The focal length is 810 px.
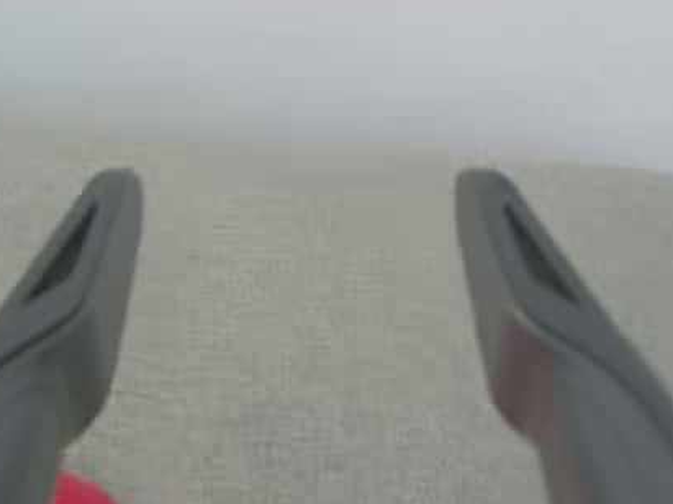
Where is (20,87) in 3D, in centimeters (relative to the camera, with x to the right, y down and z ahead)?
(-26.2, -13.6, 63.4)

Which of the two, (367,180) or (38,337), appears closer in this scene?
(38,337)

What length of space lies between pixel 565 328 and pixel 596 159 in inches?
24.04

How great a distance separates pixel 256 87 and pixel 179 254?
0.890 ft

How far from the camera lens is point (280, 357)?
34.7 cm

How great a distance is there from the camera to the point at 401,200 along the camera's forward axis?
441 mm

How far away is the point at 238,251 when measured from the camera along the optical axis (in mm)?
396

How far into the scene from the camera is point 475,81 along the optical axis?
0.615 m

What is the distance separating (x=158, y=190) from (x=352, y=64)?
240mm

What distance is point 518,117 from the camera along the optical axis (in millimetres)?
635

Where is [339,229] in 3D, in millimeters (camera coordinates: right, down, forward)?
(1, -12, 415)

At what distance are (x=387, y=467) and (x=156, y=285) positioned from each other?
0.439 ft

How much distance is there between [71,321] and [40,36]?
0.587 meters

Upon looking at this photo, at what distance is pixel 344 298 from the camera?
14.85 inches

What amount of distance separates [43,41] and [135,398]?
39.1cm

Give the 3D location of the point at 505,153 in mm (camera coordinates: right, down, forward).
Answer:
(137, -83, 656)

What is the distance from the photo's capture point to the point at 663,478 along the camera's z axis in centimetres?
7.1

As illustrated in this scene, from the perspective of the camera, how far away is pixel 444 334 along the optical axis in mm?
366

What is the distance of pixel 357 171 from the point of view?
0.460 m
